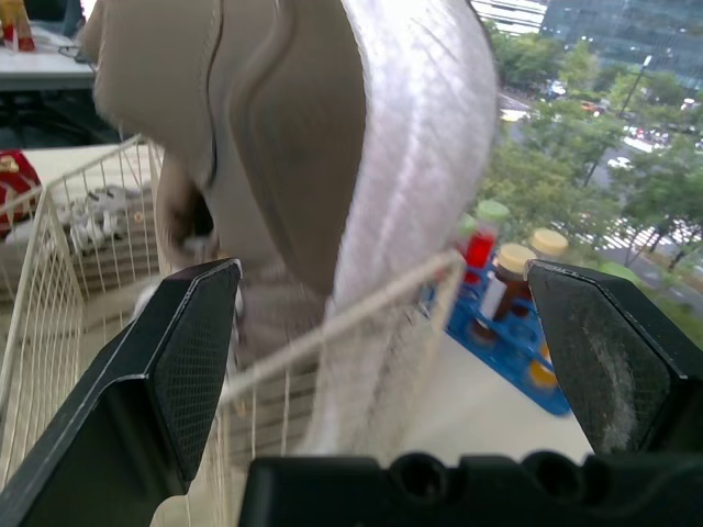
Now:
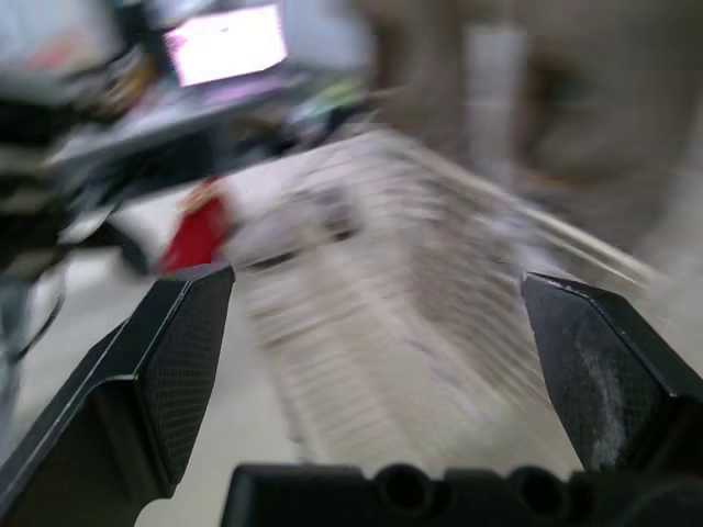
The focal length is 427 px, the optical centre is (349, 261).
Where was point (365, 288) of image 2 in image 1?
hidden
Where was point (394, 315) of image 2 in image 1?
hidden
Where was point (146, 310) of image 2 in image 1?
on the gripper
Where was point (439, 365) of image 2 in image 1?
hidden
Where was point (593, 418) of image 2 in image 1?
on the gripper
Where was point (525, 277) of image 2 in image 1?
on the gripper
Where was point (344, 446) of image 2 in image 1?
out of view
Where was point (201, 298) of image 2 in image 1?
on the gripper
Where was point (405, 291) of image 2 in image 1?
hidden
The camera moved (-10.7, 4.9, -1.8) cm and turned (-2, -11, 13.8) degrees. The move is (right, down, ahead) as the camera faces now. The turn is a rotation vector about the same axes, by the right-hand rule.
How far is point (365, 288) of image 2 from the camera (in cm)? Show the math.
Match in image 1: hidden, so can't triangulate
Depth by eye ≈ 42.8 cm
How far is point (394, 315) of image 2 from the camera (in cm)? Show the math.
Match in image 1: hidden, so can't triangulate
Depth by eye ≈ 38.8 cm
